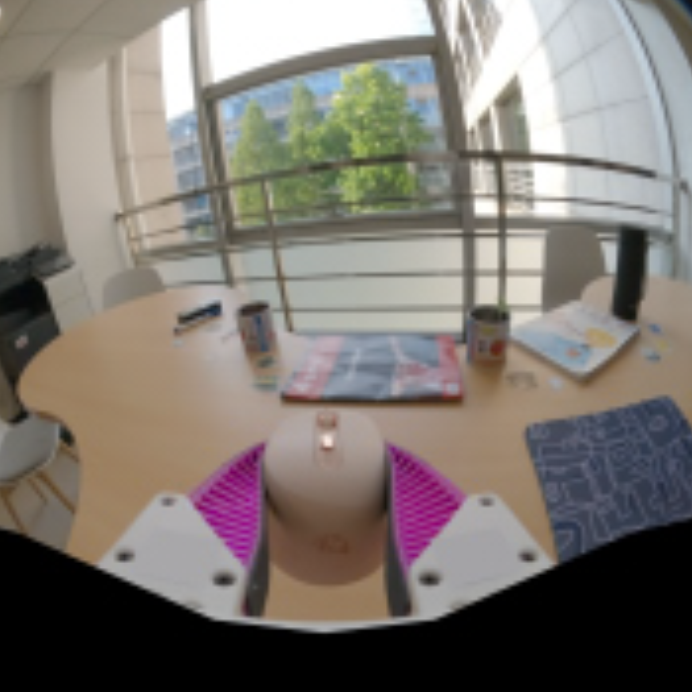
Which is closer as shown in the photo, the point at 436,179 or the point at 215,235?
the point at 436,179

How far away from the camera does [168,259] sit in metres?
2.385

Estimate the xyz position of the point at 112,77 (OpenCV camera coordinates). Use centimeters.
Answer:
(-200.8, -230.6, 172.7)

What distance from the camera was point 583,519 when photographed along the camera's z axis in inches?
10.09

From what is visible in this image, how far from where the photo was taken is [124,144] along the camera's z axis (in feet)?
6.627

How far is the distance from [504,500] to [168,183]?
118.58 inches

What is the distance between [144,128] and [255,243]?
1595mm

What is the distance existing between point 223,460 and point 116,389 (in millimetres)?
373

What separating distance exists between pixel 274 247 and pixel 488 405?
1.770 meters

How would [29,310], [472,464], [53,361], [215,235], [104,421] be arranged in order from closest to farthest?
[472,464] → [104,421] → [53,361] → [29,310] → [215,235]

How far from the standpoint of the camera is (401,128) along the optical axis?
1582 millimetres

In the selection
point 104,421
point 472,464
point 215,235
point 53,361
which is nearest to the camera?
point 472,464

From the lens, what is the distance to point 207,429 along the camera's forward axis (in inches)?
19.15

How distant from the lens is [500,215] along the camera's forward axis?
1.585 metres

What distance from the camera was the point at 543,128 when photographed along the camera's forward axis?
1.422 meters

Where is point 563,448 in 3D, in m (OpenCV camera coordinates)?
(0.272, 0.133, 0.354)

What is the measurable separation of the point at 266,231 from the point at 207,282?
26.06 inches

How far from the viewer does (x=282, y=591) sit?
0.256 metres

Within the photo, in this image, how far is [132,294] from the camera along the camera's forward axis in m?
1.493

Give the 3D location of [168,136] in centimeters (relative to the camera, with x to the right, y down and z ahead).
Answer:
(-149.3, -175.6, 223.9)

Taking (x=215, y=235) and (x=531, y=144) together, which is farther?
(x=215, y=235)

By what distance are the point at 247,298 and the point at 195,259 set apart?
1.600m

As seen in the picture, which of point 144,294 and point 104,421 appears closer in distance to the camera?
point 104,421
